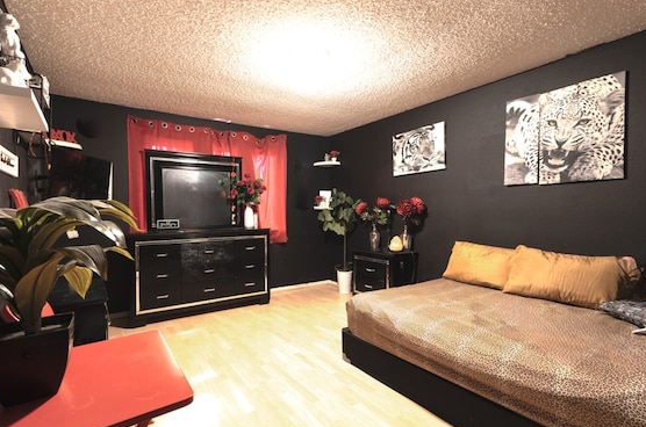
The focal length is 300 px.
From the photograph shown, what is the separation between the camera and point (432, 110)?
371cm

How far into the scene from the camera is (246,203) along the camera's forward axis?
4.11 m

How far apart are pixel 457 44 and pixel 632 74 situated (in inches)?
50.4

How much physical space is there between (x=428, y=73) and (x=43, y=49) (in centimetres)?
322

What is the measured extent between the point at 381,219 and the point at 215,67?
268 cm

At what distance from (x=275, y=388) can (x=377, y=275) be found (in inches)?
80.2

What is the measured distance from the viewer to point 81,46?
2.23 m

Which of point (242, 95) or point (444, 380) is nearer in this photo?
point (444, 380)

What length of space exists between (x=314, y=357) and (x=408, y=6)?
2626 mm

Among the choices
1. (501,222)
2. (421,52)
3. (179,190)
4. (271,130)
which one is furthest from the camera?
(271,130)

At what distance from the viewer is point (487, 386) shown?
62.6 inches

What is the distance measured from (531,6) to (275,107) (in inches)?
100

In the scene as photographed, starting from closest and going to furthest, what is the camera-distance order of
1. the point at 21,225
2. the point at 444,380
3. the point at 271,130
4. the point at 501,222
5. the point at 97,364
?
the point at 21,225
the point at 97,364
the point at 444,380
the point at 501,222
the point at 271,130

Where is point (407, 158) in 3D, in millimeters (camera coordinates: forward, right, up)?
(3998, 1081, 711)

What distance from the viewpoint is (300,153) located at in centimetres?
498

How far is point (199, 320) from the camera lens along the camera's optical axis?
332 centimetres

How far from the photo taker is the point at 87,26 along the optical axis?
6.51 feet

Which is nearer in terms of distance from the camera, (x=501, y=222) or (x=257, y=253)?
(x=501, y=222)

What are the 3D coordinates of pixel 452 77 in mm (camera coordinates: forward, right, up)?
(3017, 1241, 1315)

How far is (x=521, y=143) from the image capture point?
9.65ft

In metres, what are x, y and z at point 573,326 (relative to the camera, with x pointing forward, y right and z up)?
(1.86, 1.48, -0.68)

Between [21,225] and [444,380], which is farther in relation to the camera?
[444,380]

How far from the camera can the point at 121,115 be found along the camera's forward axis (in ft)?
11.5
